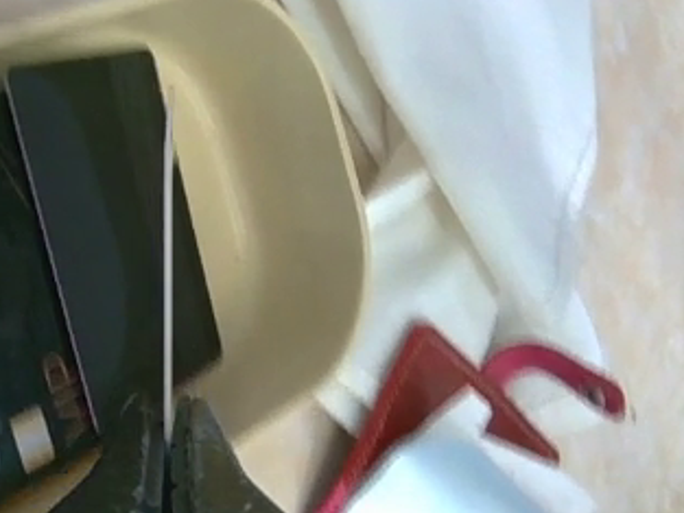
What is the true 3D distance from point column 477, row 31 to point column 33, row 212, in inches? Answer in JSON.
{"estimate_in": 6.6}

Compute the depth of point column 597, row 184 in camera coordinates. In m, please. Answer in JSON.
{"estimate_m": 0.444}

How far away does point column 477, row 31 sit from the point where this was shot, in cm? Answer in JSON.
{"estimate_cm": 31.5}

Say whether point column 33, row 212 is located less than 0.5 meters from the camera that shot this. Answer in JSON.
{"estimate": true}

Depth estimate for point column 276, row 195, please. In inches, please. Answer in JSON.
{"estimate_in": 10.2}

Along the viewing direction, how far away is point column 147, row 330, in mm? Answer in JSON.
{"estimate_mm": 231}

